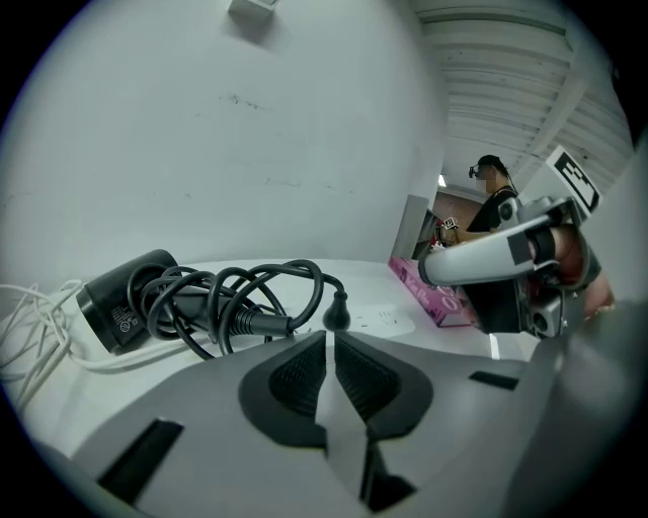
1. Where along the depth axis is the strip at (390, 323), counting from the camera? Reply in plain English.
The distance between the lens and the strip at (390, 323) is 20.3 centimeters.
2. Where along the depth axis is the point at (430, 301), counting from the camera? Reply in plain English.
The distance between the lens and the point at (430, 301) is 23.5 centimeters.
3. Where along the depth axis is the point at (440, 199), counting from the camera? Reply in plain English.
The distance between the lens and the point at (440, 199) is 412.0 centimeters.
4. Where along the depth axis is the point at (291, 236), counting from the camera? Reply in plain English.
The distance between the lens and the point at (291, 236) is 39.2 centimeters.
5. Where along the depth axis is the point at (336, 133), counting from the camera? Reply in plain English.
The distance between the lens and the point at (336, 133) is 34.9 centimeters.
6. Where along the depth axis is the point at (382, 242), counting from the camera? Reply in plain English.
The distance between the lens and the point at (382, 242) is 80.4 centimeters.
